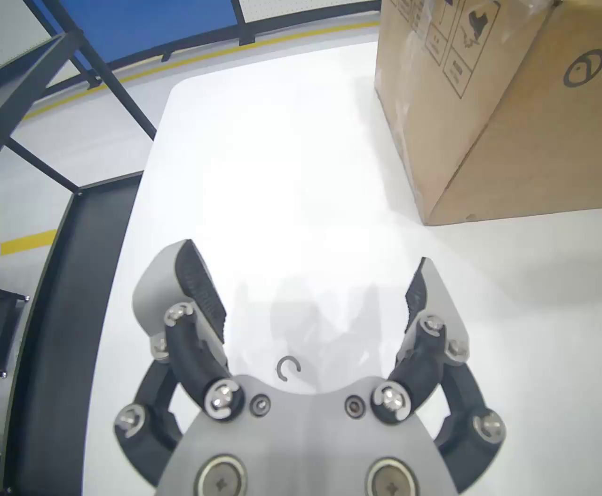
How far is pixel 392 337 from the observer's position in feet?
0.580

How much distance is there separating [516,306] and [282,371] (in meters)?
0.196

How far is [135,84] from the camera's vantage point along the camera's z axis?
1657mm

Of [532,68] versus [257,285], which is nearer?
[532,68]

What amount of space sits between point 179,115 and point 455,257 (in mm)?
418

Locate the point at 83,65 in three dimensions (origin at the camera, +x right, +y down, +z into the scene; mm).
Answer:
(-1856, -1501, 1645)

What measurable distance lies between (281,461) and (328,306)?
0.147m

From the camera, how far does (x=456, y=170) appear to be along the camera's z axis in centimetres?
14.7

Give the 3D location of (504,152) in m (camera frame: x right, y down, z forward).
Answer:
(0.121, -0.059, 0.131)

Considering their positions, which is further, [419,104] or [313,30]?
[313,30]

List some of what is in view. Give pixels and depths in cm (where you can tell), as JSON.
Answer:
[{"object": "small C-shaped ring", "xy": [287, 368]}, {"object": "white table", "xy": [281, 164], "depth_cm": 27.0}, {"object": "dark metal rack", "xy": [71, 282], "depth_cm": 49.2}]

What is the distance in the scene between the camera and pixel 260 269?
0.704 feet

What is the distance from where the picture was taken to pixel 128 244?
0.798ft

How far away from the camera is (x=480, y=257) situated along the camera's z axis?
194 mm

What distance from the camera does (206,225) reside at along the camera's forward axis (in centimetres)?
24.5

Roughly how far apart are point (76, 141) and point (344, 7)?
87.98 inches

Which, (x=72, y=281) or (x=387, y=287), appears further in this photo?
(x=72, y=281)

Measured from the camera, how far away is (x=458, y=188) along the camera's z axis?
0.531 ft
